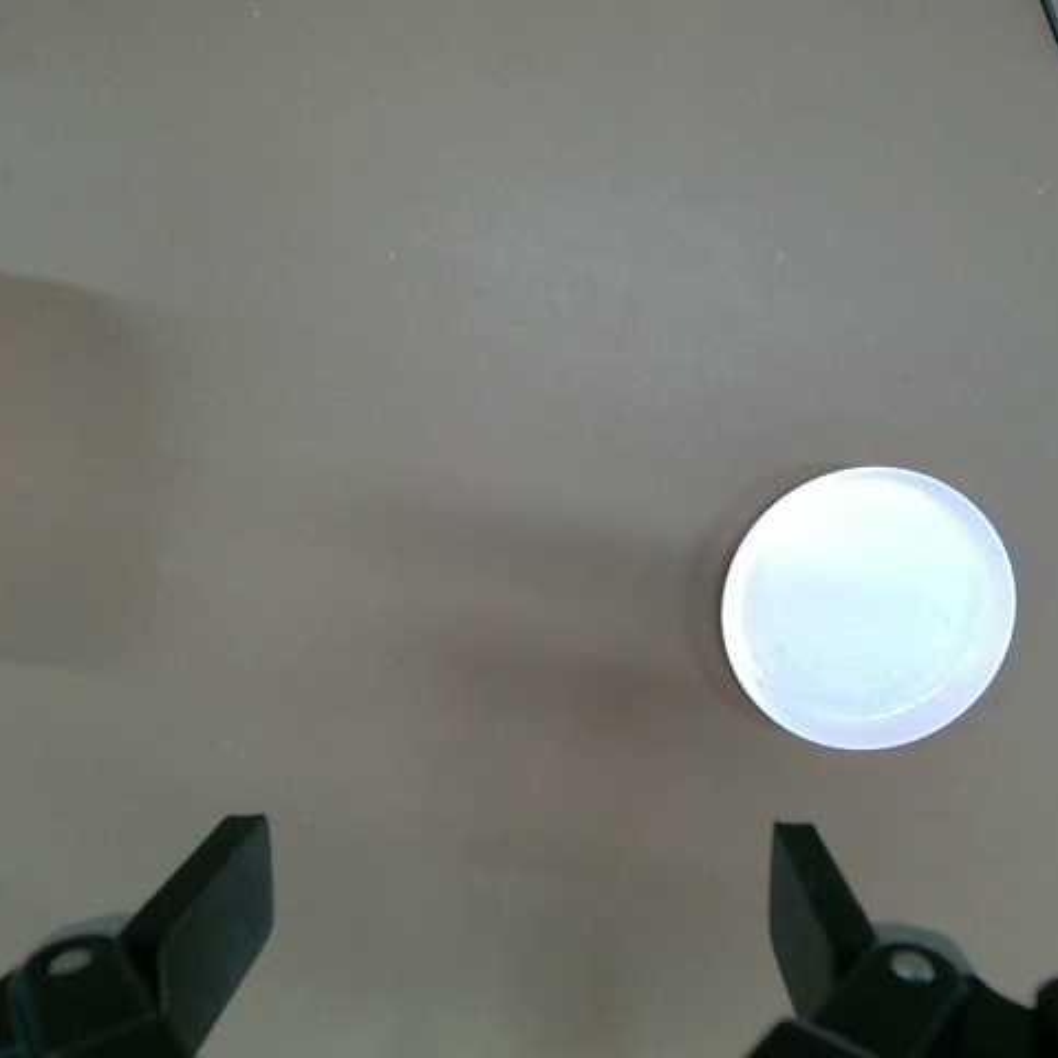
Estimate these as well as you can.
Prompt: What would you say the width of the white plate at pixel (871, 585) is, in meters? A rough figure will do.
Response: 0.19

